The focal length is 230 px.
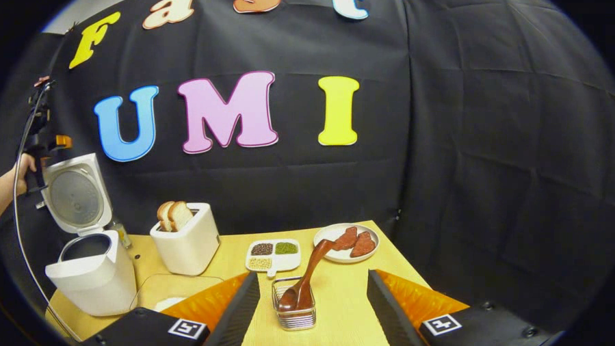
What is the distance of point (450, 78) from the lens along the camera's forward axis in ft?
2.29

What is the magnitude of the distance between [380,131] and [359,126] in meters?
0.10

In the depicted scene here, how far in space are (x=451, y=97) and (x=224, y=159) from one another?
949 millimetres

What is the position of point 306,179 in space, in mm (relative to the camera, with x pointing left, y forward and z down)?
(5, 853, 29)

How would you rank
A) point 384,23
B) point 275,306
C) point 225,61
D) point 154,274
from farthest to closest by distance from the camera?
point 384,23, point 225,61, point 154,274, point 275,306

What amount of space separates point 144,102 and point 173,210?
0.51 metres

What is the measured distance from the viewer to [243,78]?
2.334 ft

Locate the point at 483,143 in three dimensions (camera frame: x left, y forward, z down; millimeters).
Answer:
(-653, 619, -130)

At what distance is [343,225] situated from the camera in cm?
72.1

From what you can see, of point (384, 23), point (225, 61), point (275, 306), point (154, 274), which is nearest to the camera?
point (275, 306)

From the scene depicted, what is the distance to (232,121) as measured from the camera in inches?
29.17

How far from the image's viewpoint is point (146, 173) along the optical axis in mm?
682

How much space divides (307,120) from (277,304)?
2.262ft

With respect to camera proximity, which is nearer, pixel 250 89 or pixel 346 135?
pixel 250 89

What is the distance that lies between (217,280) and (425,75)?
1.18m

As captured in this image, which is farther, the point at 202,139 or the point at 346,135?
the point at 346,135

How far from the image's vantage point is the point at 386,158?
92.2 centimetres

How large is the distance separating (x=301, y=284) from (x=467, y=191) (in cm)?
73.1

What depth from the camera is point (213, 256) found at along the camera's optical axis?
0.59 metres

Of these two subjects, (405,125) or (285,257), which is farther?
(405,125)

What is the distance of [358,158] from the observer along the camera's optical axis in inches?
35.05

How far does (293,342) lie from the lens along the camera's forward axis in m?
0.29

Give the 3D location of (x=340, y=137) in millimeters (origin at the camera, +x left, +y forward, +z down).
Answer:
(-129, 851, -158)
